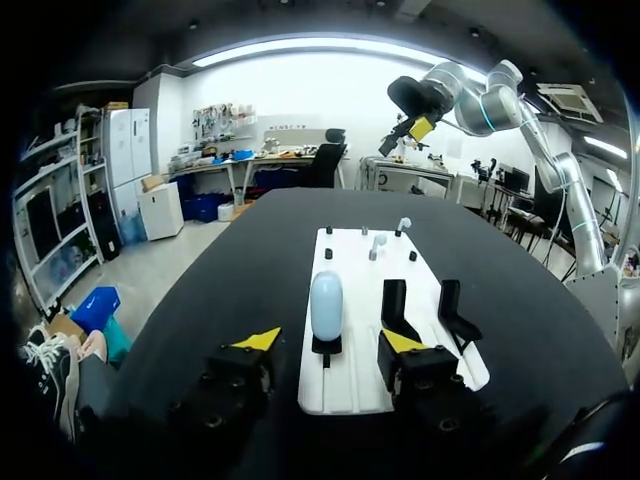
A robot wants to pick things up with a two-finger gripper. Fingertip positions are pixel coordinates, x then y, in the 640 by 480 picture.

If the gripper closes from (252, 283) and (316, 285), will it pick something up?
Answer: No

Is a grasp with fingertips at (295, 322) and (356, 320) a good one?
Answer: Yes

